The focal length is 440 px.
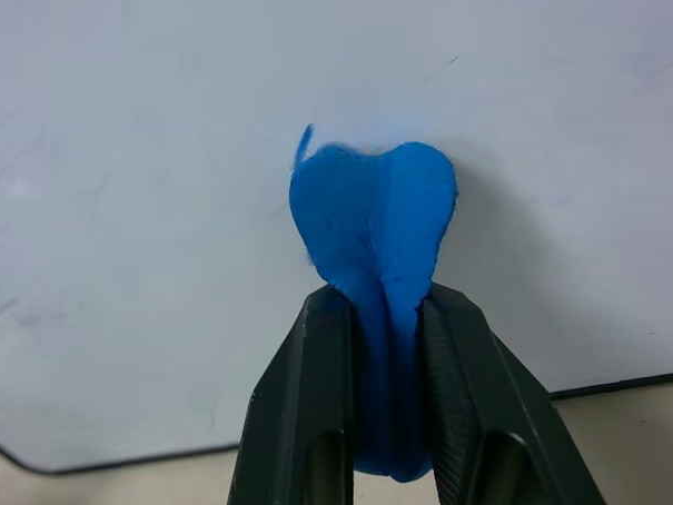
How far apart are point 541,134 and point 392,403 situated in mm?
67

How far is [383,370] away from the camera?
0.079 metres

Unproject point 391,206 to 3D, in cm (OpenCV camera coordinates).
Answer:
(1.1, -0.9, 8.8)

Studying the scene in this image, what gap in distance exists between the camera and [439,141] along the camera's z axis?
102 millimetres

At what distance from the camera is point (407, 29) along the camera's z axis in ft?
0.288

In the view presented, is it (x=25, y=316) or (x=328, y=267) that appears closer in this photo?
(x=328, y=267)

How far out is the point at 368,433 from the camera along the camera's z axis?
78 mm

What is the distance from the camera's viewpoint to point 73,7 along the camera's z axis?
8.8cm

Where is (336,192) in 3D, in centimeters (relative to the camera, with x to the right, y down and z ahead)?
(0.0, -1.2, 9.0)

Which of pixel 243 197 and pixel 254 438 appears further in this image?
pixel 243 197

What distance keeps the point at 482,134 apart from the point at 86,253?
11.0 cm

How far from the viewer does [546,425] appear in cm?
6.2

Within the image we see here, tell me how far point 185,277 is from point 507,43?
0.100 meters

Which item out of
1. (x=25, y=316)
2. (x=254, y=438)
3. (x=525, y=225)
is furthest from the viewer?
(x=25, y=316)

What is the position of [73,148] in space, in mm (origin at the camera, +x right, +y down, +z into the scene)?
(-64, -25, 105)

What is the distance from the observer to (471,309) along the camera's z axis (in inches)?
3.02

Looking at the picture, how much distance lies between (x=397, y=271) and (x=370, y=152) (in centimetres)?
3.5

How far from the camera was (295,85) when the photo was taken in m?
0.095

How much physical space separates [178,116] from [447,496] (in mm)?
93

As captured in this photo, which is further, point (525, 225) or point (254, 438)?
point (525, 225)

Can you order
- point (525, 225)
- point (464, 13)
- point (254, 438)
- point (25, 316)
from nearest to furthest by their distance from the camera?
1. point (254, 438)
2. point (464, 13)
3. point (525, 225)
4. point (25, 316)

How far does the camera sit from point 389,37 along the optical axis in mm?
89

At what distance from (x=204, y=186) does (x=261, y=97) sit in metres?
0.027
